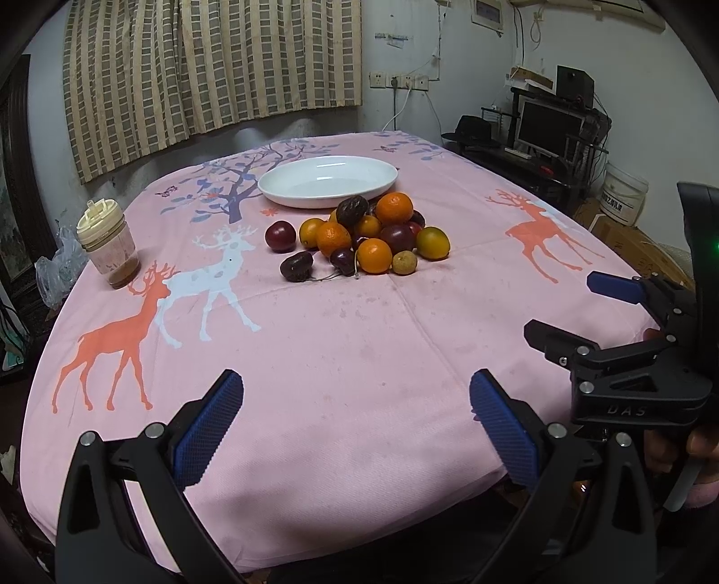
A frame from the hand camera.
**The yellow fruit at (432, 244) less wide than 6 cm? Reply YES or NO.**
YES

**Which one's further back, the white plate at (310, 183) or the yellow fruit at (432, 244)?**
the white plate

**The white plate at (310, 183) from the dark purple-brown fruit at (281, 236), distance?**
23.4 cm

